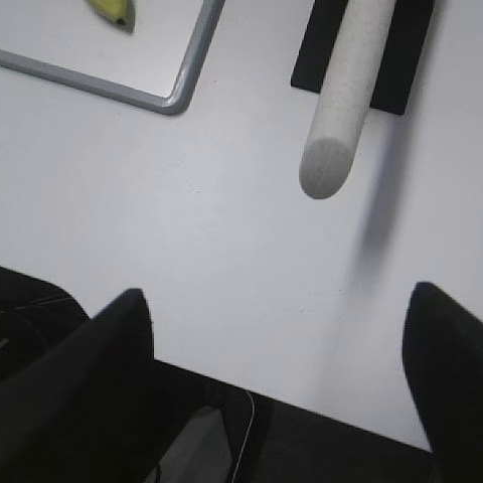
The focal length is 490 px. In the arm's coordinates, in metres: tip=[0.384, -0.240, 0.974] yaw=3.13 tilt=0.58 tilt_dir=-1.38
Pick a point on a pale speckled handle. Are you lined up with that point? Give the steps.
Pale speckled handle: at (355, 62)
Going straight down, the gripper lands at: (313, 304)
Offset right in the picture ≈ 0.022 m
Offset up in the picture ≈ 0.089 m
Picture right, in the arm's axes = (cos(yaw), sin(yaw)) = (cos(3.13), sin(3.13)) = (-1.000, 0.012)
Picture up, in the arm's axes = (-sin(yaw), cos(yaw)) = (-0.012, -1.000)
Move = offset right × picture right + offset up × picture up = 0.022 × (-1.000, 0.012) + 0.089 × (-0.012, -1.000) = (-0.023, -0.089) m
Goal = tip + move = (0.384, -0.240) + (-0.023, -0.089) = (0.361, -0.329) m
Distance to move = √((-0.023)² + (-0.089)²) = 0.092 m
Lined up (within 0.02 m)? 0.092 ≥ 0.02, so no
